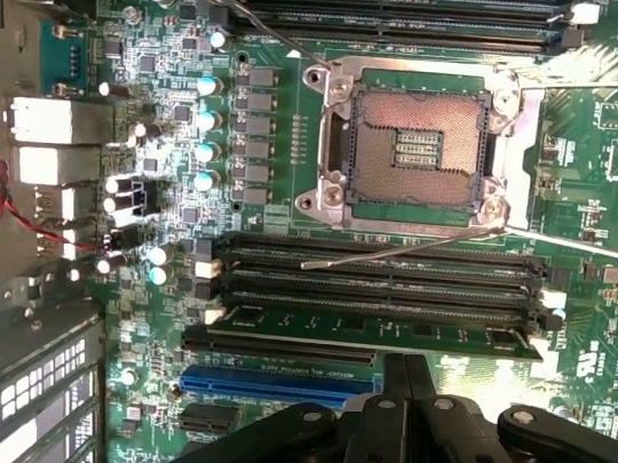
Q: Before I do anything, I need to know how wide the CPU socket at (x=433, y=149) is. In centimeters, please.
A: My estimate is 8.6 cm.
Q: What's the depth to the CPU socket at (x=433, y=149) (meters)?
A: Around 0.198 m.
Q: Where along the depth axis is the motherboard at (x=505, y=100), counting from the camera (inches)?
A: The camera is 7.5 in from the motherboard at (x=505, y=100).
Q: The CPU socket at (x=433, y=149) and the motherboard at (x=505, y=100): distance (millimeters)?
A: Around 37 mm, point to point.
